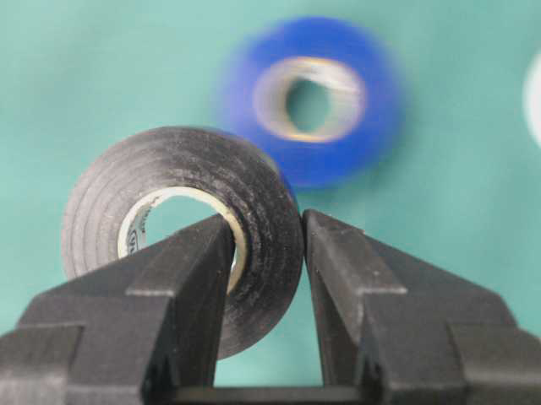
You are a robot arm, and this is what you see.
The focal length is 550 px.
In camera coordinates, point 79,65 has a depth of 10 in.
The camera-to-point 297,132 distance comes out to 10 in.
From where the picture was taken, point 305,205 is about 10 in away.
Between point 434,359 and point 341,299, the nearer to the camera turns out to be point 434,359.
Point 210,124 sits 10 in from the camera.
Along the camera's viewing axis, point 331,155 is 9 in out.
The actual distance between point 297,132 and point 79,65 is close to 4 in.
